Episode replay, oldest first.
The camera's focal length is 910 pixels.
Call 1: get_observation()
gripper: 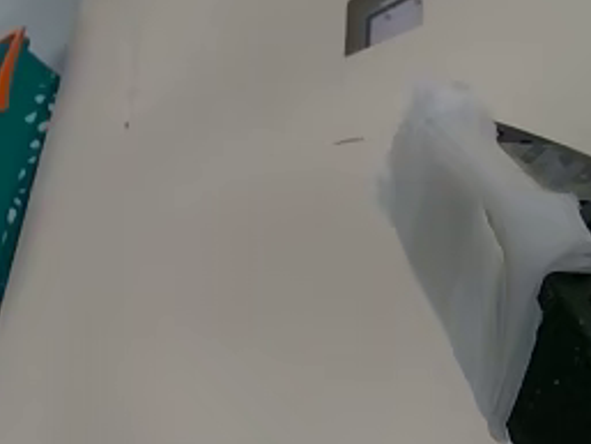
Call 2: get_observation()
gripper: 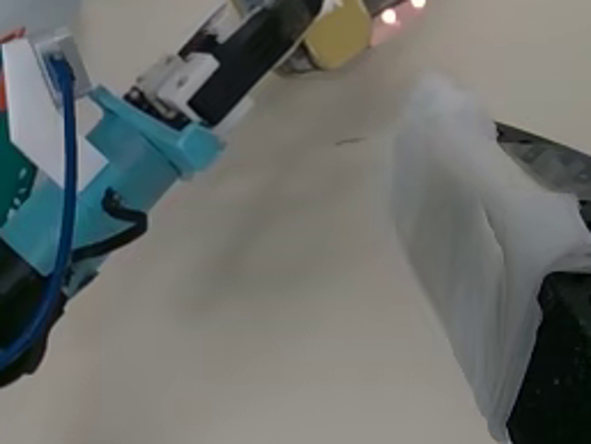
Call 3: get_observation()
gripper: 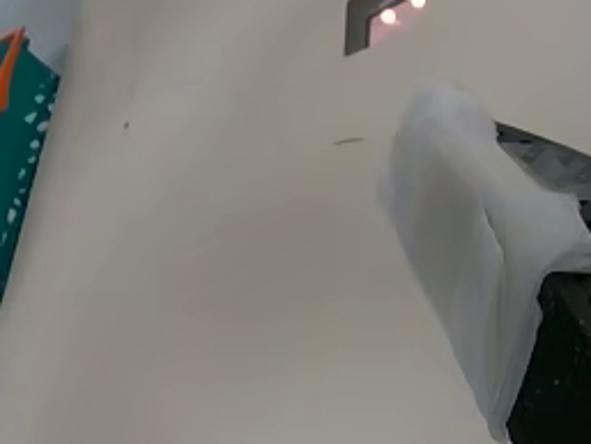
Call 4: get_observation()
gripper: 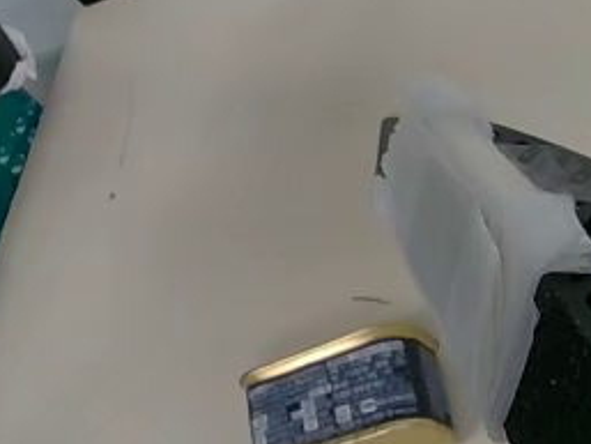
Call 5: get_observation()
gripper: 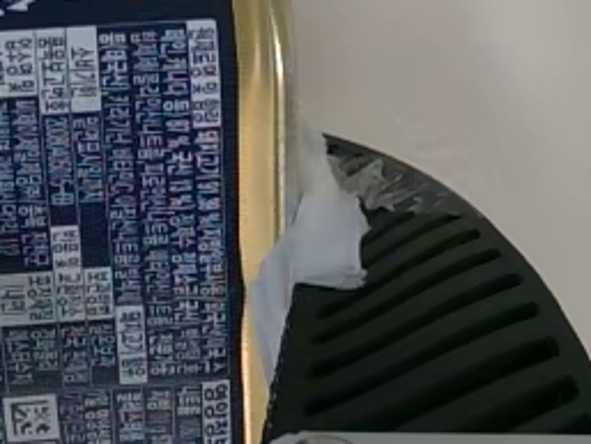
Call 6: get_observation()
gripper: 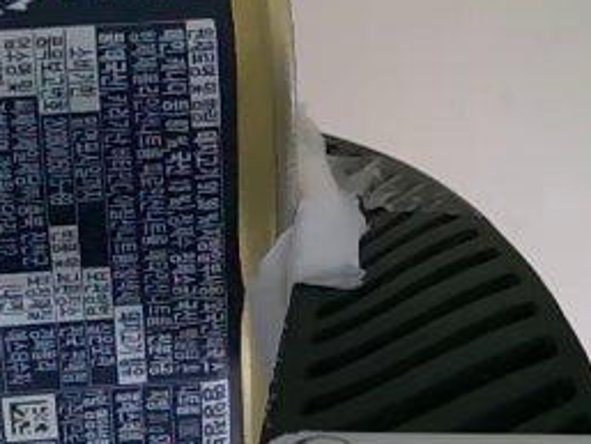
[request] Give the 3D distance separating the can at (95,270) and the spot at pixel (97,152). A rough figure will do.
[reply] Best guess: 15mm.
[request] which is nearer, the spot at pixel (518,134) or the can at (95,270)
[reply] Looks like the can at (95,270).
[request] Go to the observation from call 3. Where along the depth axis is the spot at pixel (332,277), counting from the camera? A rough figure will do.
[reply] Somewhere near 541mm.
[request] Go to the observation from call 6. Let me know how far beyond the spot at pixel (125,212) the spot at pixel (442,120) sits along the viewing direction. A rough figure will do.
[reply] About 126mm further away.
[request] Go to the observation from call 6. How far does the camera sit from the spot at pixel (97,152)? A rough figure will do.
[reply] It's roughly 105mm from the lens.
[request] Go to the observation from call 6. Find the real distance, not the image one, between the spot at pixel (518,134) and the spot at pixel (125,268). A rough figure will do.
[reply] Just about 160mm.
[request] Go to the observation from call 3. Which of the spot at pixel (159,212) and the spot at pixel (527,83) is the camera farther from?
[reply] Farther: the spot at pixel (159,212)
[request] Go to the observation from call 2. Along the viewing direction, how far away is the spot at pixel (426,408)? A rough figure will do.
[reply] Close to 467mm.
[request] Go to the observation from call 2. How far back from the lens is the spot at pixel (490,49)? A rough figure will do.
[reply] I'd estimate 535mm.
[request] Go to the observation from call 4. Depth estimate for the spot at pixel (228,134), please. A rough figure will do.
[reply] It's about 646mm away.
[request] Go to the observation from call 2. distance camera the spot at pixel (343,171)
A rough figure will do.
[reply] Roughly 572mm.
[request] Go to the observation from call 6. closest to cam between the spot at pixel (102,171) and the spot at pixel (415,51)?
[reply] The spot at pixel (102,171) is closer to the camera.
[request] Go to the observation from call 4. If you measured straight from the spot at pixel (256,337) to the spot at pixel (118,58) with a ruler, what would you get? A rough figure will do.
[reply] Approximately 330mm.
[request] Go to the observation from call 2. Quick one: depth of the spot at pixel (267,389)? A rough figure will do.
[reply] Maybe 538mm.
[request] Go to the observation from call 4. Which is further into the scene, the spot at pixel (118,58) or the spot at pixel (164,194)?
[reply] The spot at pixel (118,58), by depth.
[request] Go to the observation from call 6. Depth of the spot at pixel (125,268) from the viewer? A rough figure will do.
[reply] Roughly 110mm from the viewpoint.
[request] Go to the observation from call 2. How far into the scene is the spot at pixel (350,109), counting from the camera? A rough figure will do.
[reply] The camera is 591mm from the spot at pixel (350,109).
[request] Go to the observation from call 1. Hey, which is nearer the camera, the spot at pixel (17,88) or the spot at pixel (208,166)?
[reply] That's the spot at pixel (208,166).
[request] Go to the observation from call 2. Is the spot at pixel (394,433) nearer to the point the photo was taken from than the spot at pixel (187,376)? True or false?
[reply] true
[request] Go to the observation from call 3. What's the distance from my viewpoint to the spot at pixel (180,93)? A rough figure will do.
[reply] It's 729mm away.
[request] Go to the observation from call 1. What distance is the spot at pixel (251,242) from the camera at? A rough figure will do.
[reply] It's about 600mm away.
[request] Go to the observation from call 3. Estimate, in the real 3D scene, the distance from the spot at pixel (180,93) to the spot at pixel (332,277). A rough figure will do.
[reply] Roughly 260mm in a straight line.
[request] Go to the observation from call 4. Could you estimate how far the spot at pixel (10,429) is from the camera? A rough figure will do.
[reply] About 638mm.
